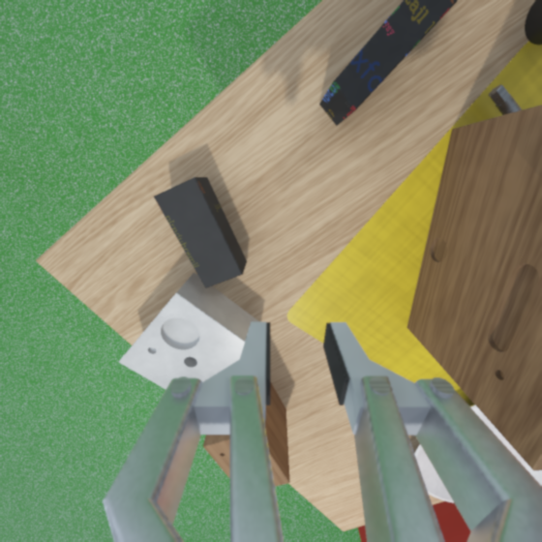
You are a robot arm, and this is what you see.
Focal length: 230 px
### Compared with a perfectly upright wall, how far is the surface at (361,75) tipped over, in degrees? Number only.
90

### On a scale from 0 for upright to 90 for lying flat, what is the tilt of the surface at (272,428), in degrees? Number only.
0

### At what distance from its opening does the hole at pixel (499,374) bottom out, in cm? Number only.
0.3

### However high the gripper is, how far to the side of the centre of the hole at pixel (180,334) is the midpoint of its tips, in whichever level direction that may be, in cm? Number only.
11.8

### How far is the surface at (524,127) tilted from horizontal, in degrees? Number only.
90

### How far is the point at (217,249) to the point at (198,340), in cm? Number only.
8.8

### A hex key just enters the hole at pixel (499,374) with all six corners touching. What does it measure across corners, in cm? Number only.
0.6

